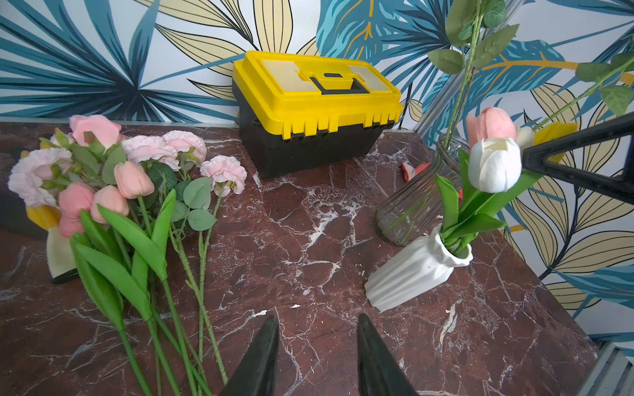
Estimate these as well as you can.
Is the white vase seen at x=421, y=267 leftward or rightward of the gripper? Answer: right
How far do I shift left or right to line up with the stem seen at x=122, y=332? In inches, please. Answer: left: 8.7 in
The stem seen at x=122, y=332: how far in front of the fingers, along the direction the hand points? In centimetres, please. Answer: 9.8 cm
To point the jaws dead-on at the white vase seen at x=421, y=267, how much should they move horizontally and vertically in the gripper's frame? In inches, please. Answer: right: 5.3 in and down: 4.6 in
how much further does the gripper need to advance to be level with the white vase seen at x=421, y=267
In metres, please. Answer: 0.154 m
